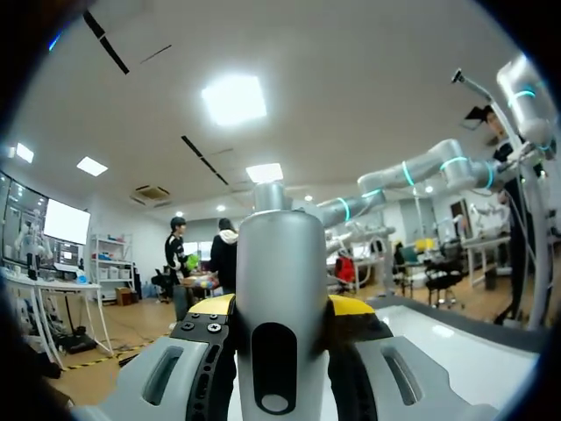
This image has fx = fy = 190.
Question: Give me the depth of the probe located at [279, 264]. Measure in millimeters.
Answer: 81 millimeters

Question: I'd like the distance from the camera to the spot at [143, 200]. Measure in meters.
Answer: 3.654 meters

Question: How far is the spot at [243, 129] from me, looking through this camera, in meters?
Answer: 2.218 meters

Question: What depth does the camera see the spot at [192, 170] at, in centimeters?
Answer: 295.3 centimeters

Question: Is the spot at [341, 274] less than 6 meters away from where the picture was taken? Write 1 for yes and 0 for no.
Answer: 1

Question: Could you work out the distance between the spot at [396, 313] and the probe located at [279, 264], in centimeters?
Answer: 60.3 centimeters

